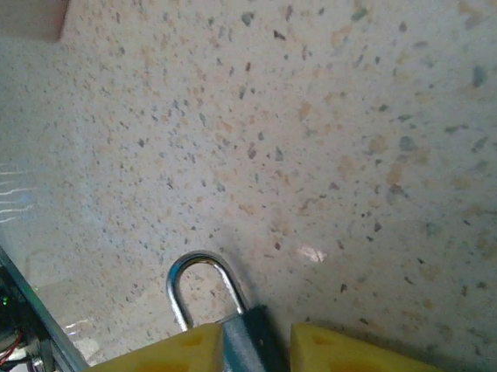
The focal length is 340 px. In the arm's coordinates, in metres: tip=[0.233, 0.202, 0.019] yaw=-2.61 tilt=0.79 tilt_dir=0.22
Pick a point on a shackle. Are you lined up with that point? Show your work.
Shackle: at (198, 257)
Going straight down, the gripper lands at: (286, 321)
Gap right in the image ≈ -0.028 m
Gap up in the image ≈ 0.016 m
Image right, in the arm's axes = (cos(yaw), sin(yaw)) = (cos(-2.61), sin(-2.61)) = (-0.862, -0.507)
Image up, in the arm's axes = (-sin(yaw), cos(yaw)) = (0.507, -0.862)
Move = gap right × image right + gap up × image up = -0.028 × (-0.862, -0.507) + 0.016 × (0.507, -0.862) = (0.032, 0.000) m
New position = tip + move = (0.233, 0.202) + (0.032, 0.000) = (0.265, 0.202) m
Distance to move = √(0.032² + 0.000²) = 0.032 m
Lined up (within 0.02 m)? 0.032 ≥ 0.02, so no
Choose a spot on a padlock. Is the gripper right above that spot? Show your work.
Padlock: at (248, 351)
Going straight down, the gripper lands at: (286, 321)
Gap right in the image ≈ -0.007 m
Gap up in the image ≈ -0.010 m
Image right, in the arm's axes = (cos(yaw), sin(yaw)) = (cos(-2.61), sin(-2.61)) = (-0.862, -0.507)
Image up, in the arm's axes = (-sin(yaw), cos(yaw)) = (0.507, -0.862)
Move = gap right × image right + gap up × image up = -0.007 × (-0.862, -0.507) + (-0.010) × (0.507, -0.862) = (0.001, 0.012) m
New position = tip + move = (0.233, 0.202) + (0.001, 0.012) = (0.234, 0.214) m
Distance to move = √(0.001² + 0.012²) = 0.012 m
Lined up (within 0.02 m)? 0.012 < 0.02, so yes
